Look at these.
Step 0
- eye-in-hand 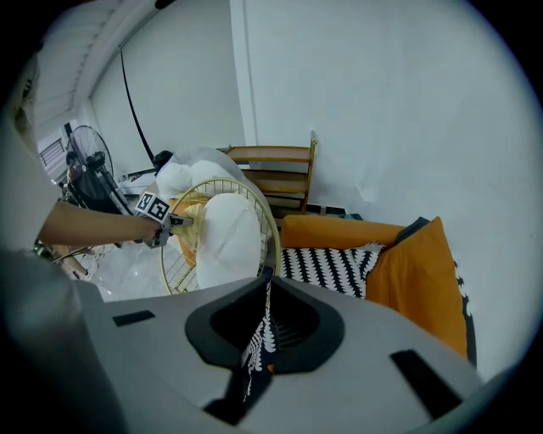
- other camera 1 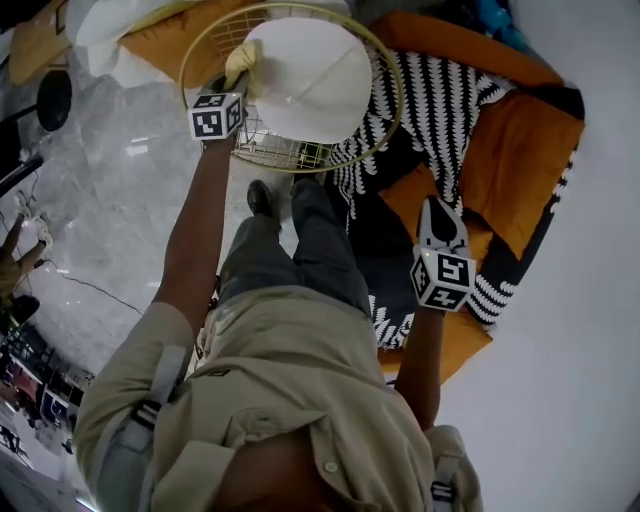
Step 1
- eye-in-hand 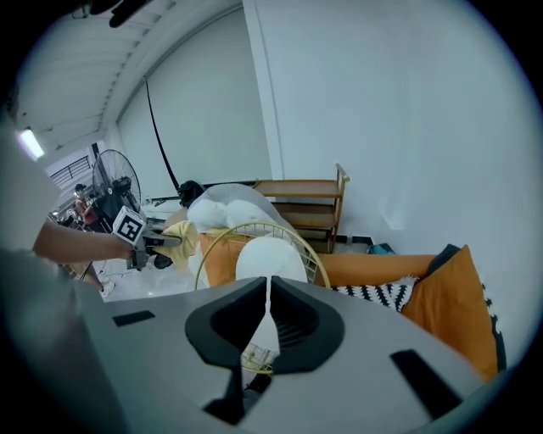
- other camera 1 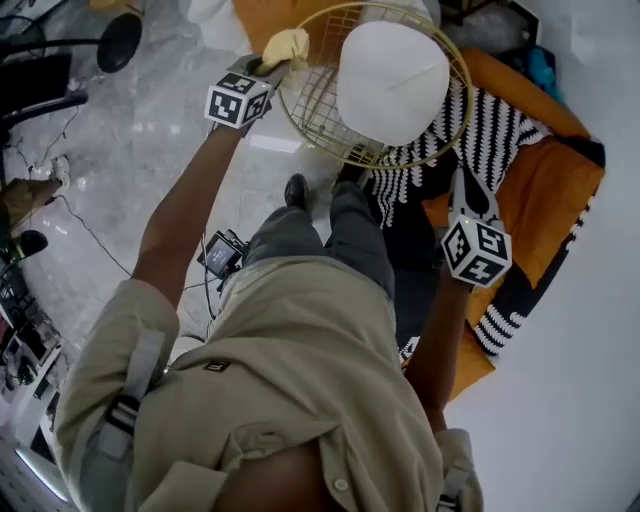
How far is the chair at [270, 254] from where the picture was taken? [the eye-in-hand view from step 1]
0.440 metres
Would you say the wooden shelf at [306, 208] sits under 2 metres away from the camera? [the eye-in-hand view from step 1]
yes
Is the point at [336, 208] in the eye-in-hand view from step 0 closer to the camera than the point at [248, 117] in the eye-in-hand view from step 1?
no
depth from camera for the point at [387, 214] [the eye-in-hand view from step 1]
0.890 metres
